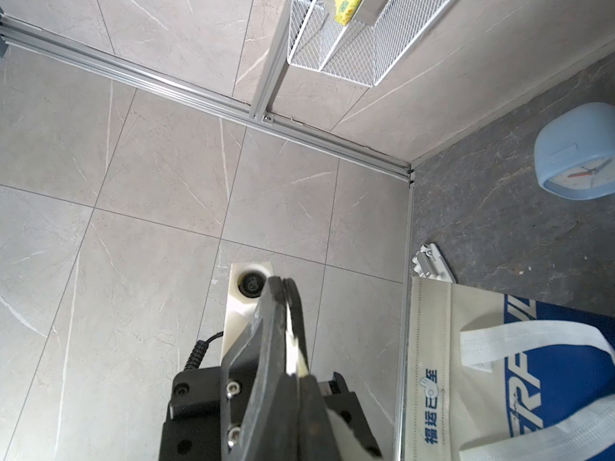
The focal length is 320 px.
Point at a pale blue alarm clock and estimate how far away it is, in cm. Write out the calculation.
Location: (595, 157)
Endpoints: (576, 107), (605, 195)
Span in pixels = sqrt((605 - 576)**2 + (195 - 107)**2) = 93 px
True span ~ 10.5 cm
Depth = focal length * true span / span in pixels = 320 * 10.5 / 93 = 36.1 cm
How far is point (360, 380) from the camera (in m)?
0.718
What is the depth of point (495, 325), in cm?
28.5
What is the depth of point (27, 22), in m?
0.636
